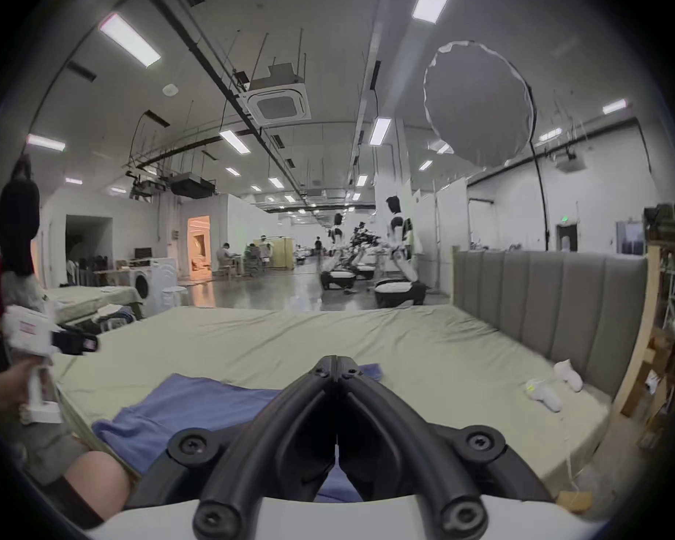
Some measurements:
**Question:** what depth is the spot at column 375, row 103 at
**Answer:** 496 cm

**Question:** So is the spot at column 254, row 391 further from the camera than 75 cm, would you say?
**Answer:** no

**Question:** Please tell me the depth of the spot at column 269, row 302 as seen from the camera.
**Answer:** 362 cm

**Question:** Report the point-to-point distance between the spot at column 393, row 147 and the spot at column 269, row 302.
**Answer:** 615 cm

